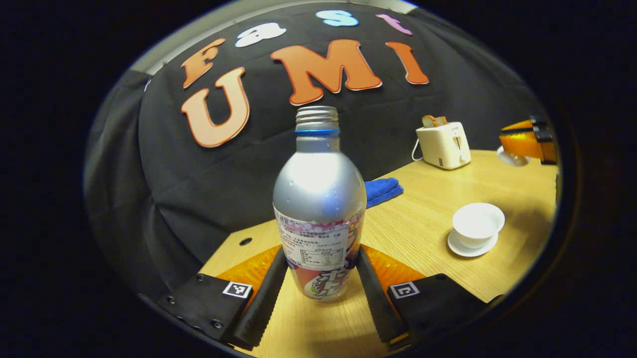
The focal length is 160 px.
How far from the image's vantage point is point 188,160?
1.514ft

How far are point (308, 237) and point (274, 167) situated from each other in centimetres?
49.3

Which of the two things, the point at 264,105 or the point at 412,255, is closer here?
the point at 412,255

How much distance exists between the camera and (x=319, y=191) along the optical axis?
0.277ft

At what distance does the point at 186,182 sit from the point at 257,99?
17.94 inches

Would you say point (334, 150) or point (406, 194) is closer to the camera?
point (334, 150)

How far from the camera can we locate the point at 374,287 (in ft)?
0.237

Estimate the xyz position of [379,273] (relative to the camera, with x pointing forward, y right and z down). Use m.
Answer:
(0.087, 0.043, 0.072)

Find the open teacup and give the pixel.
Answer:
[478, 223]

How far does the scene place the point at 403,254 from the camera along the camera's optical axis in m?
0.202

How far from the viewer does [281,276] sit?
0.343 feet

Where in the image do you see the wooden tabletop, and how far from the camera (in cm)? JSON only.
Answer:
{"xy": [423, 213], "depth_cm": 28.1}

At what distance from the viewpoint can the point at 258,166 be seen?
0.533 metres

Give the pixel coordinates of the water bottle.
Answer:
(319, 199)

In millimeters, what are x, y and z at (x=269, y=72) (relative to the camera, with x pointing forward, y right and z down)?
(426, -174, -448)

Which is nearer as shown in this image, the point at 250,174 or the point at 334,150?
the point at 334,150

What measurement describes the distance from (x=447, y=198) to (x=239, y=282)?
40.5 centimetres

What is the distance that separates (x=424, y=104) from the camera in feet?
1.534

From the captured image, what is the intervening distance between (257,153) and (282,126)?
0.451 feet

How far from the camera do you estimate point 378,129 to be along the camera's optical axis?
53.5cm
